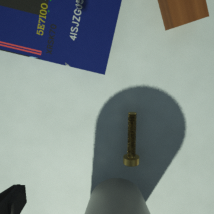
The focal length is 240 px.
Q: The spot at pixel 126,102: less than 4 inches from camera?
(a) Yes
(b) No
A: b
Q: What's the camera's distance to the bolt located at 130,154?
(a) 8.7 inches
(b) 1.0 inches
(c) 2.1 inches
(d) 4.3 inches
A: a
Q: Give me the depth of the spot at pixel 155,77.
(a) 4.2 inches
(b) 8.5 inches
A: b
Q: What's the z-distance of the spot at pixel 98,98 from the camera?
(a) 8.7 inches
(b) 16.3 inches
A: a
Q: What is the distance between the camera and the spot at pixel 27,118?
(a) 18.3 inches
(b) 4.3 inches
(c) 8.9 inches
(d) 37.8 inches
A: c
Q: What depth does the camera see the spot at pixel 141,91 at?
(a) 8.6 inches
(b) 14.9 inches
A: a
